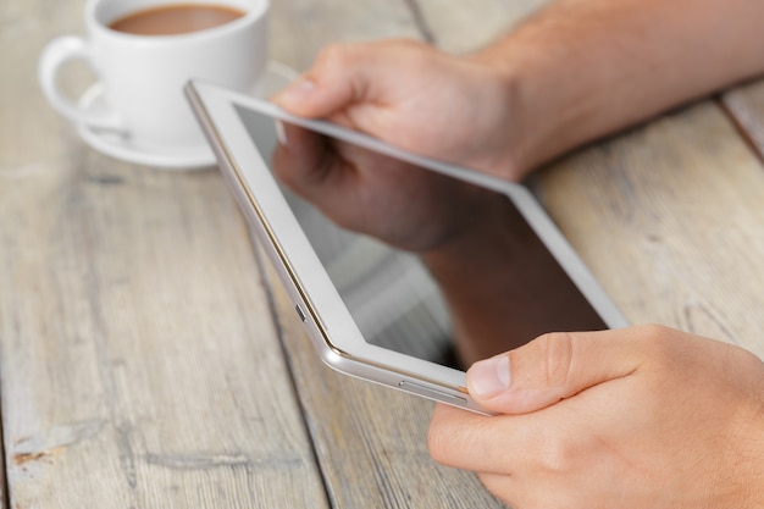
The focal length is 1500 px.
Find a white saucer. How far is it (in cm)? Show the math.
Position in the image: (167, 155)
Edges: (94, 148), (297, 75)
Apparent size = sqrt((297 - 94)**2 + (148 - 75)**2) = 216 px
Real size ~ 11.5 cm
Distance from the camera = focal length * real size / apparent size = 1500 * 11.5 / 216 = 79.9 cm
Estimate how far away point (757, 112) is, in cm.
82.2
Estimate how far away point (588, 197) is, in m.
0.779
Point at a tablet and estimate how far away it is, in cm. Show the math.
Position in the image: (365, 271)
Edges: (186, 92), (621, 326)
Apparent size = sqrt((621 - 186)**2 + (326 - 92)**2) = 494 px
Real size ~ 20.8 cm
Distance from the camera = focal length * real size / apparent size = 1500 * 20.8 / 494 = 63.2 cm
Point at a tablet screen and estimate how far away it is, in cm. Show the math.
Position in the image: (411, 286)
Edges: (239, 114), (605, 326)
Apparent size = sqrt((605 - 239)**2 + (326 - 114)**2) = 423 px
Real size ~ 18.0 cm
Distance from the camera = focal length * real size / apparent size = 1500 * 18.0 / 423 = 63.8 cm
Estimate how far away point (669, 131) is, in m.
0.825
